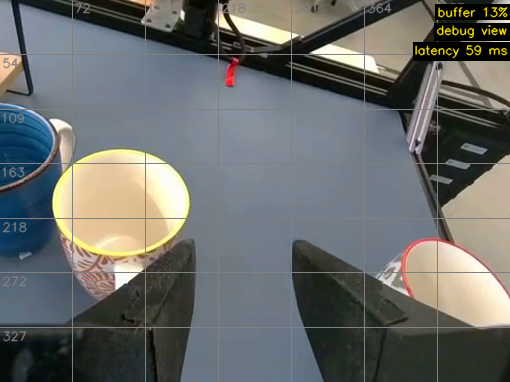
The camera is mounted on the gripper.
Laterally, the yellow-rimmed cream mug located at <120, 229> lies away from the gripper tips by 9 cm left.
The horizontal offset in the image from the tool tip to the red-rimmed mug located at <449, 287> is 17 cm right.
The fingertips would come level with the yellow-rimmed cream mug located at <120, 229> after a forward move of 16 cm.
